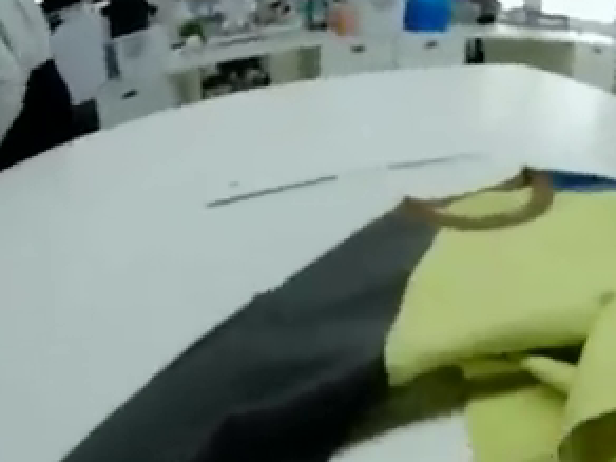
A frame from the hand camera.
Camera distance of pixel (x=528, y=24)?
365 centimeters
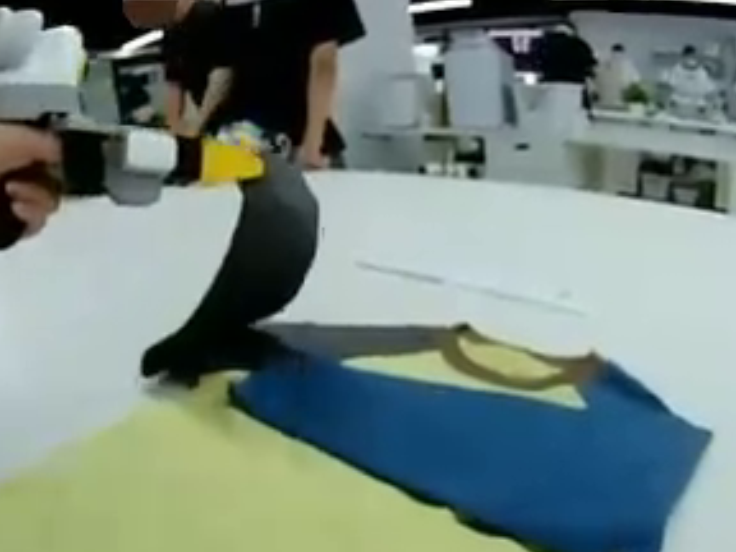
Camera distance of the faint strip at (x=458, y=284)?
59 centimeters
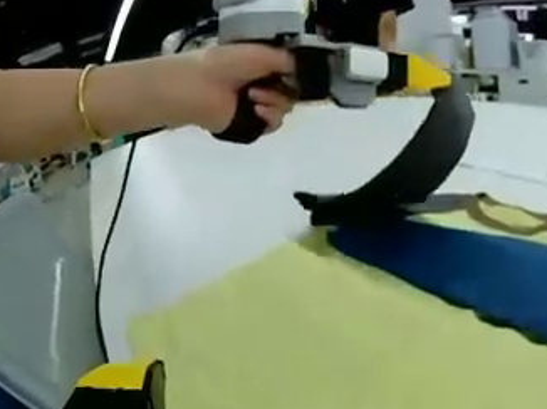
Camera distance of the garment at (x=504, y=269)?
27 centimeters
